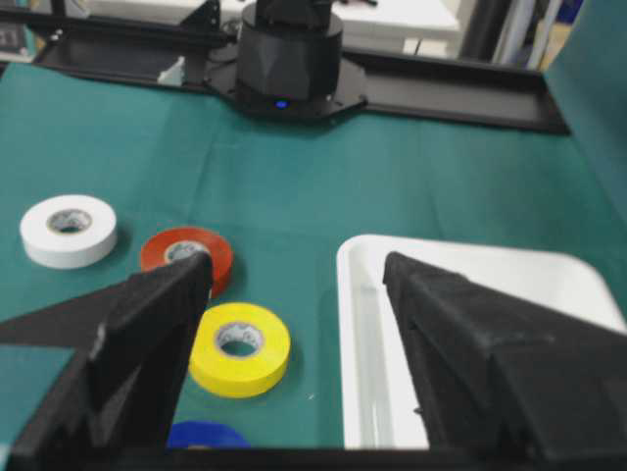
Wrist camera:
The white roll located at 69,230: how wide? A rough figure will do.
roughly 3 inches
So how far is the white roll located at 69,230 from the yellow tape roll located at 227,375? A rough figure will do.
roughly 9 inches
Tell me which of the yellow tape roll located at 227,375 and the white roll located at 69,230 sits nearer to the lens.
the yellow tape roll
